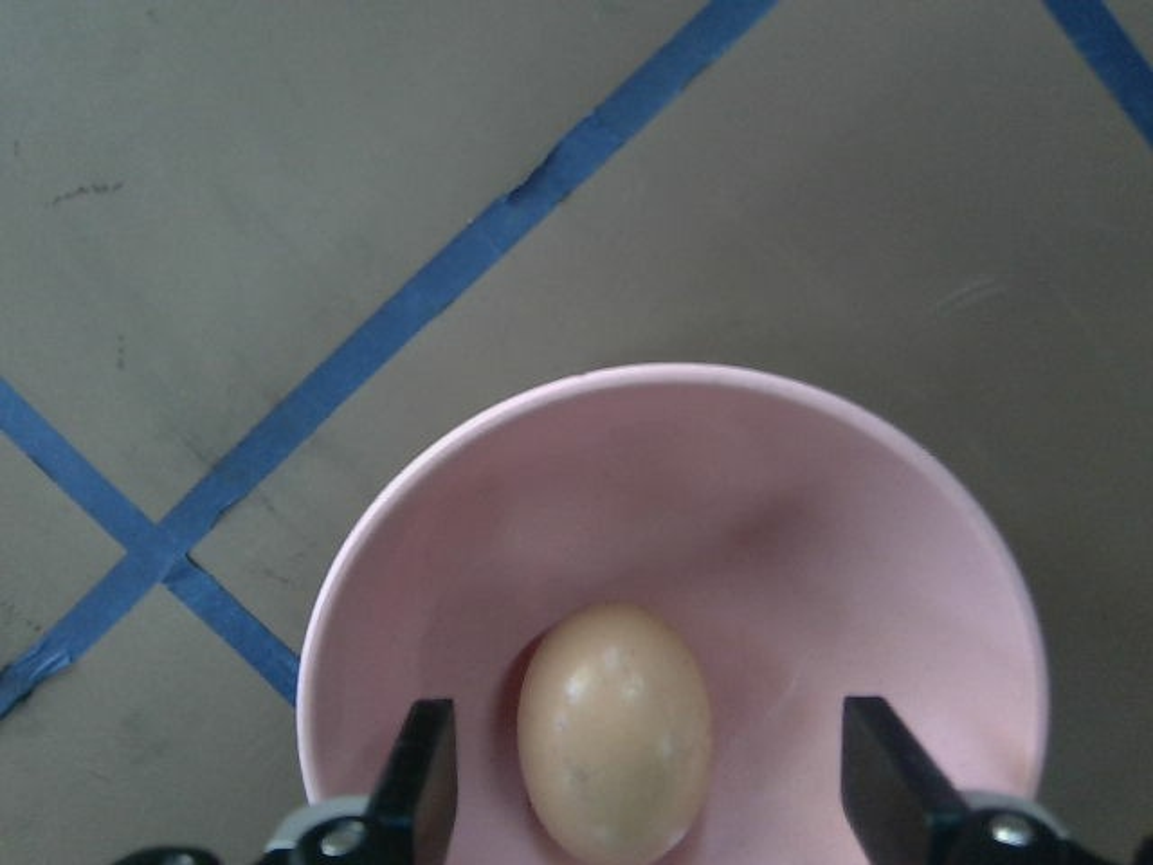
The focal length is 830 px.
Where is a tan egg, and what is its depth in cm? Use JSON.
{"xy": [615, 721], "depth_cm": 17.1}
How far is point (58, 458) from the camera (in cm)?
20.0
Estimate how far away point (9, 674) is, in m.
0.211
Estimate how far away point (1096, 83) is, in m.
0.180
